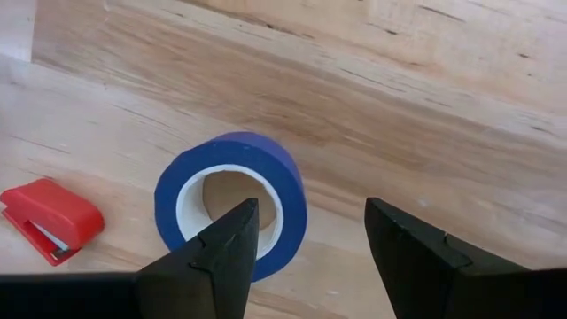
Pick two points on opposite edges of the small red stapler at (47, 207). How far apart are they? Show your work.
True size ~ 4.0 cm
Edges: (24, 184), (83, 245)
Size in pixels = sqrt((83 - 24)**2 + (245 - 184)**2) = 85 px
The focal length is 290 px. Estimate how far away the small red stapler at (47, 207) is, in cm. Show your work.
Depth = focal length * true size / size in pixels = 290 * 4.0 / 85 = 13.6 cm
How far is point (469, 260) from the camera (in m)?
0.06
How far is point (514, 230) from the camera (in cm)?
13.7
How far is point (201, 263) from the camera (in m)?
0.06
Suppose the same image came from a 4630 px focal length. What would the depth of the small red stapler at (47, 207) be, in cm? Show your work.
Depth = focal length * true size / size in pixels = 4630 * 4.0 / 85 = 217.9 cm
